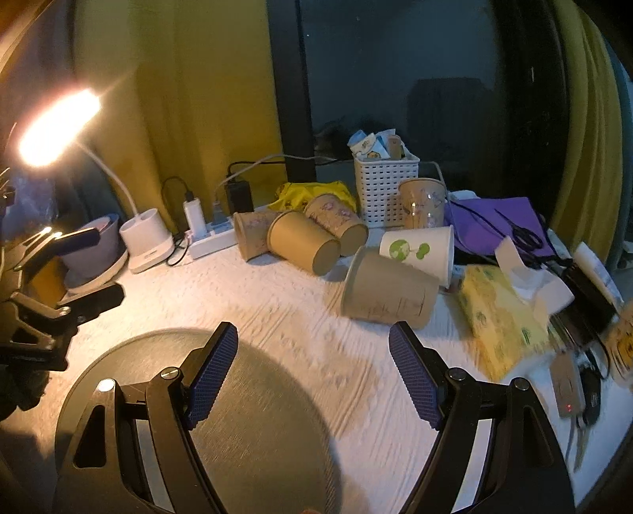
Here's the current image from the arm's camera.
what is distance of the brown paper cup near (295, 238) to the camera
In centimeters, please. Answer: The depth is 30.4 cm.
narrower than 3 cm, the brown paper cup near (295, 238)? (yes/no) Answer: No.
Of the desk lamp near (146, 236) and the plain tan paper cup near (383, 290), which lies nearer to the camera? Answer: The closer one is the plain tan paper cup.
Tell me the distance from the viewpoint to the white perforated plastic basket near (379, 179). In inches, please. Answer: The camera is 14.0 in from the white perforated plastic basket near (379, 179).
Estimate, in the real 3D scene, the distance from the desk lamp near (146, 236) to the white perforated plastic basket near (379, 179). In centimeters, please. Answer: 42.7 cm or so.
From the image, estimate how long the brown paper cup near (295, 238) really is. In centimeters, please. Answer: My estimate is 9.8 cm.
